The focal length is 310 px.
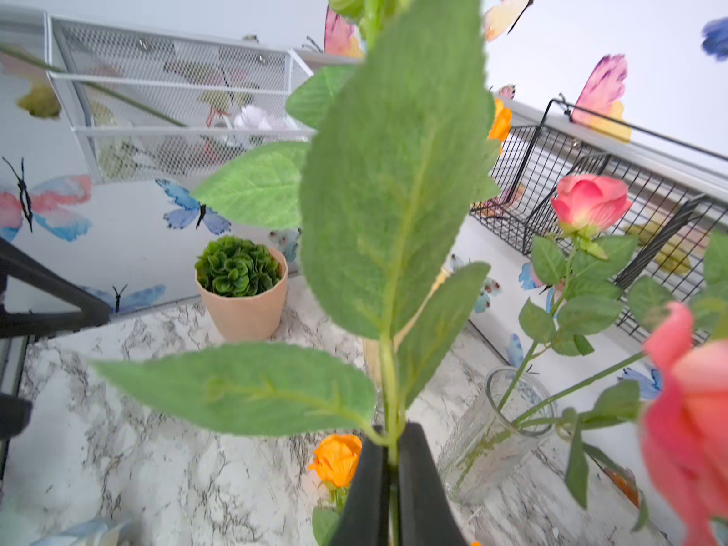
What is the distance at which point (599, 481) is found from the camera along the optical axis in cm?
45.5

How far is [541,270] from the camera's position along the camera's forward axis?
0.32 metres

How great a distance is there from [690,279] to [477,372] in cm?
33.6

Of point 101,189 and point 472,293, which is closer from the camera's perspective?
point 472,293

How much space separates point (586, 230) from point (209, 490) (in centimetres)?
51.4

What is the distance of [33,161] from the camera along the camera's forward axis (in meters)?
0.44

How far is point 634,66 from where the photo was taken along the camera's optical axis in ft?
1.20

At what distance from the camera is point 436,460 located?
0.45m

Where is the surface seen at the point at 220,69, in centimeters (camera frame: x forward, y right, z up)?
(43.7, -19.7, 26.3)

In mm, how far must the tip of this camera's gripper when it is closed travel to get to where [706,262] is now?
312

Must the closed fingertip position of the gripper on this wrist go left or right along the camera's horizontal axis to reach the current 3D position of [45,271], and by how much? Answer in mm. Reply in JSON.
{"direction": "left", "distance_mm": 214}

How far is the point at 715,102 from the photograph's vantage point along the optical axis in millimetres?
314

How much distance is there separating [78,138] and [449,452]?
0.51m

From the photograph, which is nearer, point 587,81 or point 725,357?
point 725,357

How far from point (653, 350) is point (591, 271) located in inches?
11.06

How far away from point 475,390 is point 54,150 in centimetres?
72.1

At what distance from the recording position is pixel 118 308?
2.001 feet

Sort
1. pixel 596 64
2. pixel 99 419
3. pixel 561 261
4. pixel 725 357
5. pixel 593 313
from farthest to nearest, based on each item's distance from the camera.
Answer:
pixel 99 419
pixel 596 64
pixel 561 261
pixel 593 313
pixel 725 357

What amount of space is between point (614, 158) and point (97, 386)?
773 millimetres

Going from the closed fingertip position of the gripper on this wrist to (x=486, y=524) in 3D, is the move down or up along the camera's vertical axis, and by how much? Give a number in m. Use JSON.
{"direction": "down", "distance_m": 0.261}

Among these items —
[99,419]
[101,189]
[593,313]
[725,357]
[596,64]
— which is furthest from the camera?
[101,189]

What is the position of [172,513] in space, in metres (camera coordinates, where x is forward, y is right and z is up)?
(0.373, -0.220, -0.259)

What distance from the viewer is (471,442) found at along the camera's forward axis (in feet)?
1.15

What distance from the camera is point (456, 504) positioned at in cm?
40.8

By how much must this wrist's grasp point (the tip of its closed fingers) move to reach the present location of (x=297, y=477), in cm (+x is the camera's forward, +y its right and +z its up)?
(31.6, -9.4, -20.1)

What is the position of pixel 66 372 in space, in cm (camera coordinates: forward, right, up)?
(47.5, -42.6, -13.4)

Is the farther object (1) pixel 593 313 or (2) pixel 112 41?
(2) pixel 112 41
